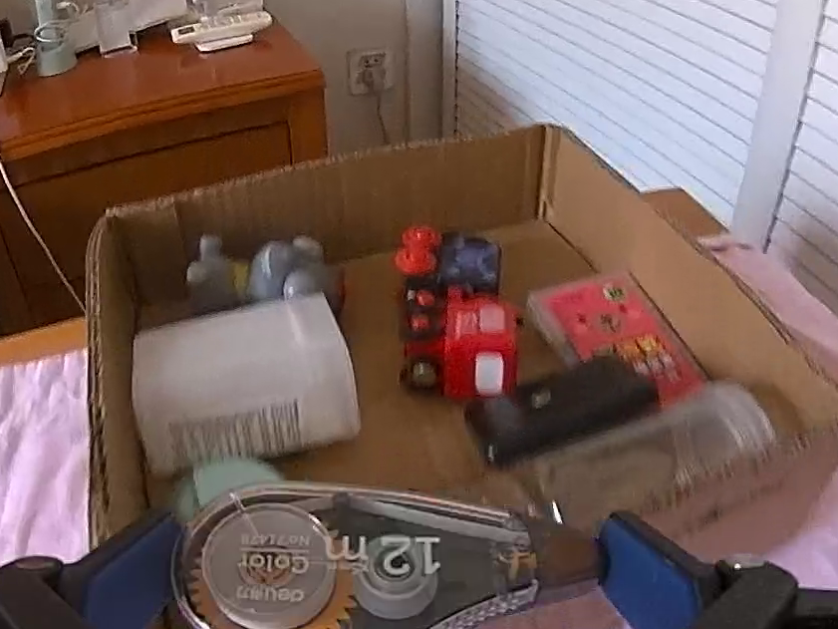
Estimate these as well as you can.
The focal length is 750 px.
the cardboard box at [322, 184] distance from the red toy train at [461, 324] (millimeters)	119
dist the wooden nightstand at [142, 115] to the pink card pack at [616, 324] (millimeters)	643
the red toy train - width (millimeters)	47
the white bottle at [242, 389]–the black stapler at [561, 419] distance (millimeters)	118
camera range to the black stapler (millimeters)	272
